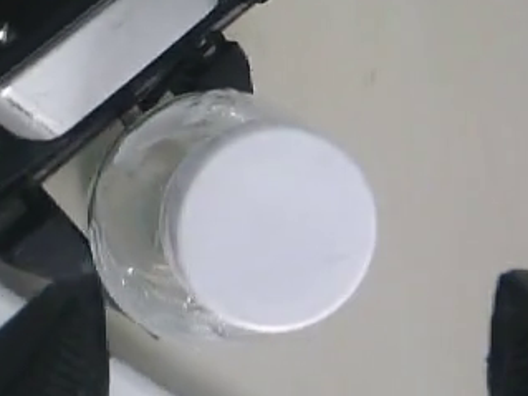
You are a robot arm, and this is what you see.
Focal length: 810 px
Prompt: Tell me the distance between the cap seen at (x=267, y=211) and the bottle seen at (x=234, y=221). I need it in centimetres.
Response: It comes to 0.7 cm.

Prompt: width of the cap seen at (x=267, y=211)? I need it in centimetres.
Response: 4.0 cm or so.

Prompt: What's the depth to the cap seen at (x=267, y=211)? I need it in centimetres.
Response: 15.4 cm from the camera.

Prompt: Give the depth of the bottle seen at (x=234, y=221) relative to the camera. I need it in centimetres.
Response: Roughly 15.3 cm from the viewpoint.

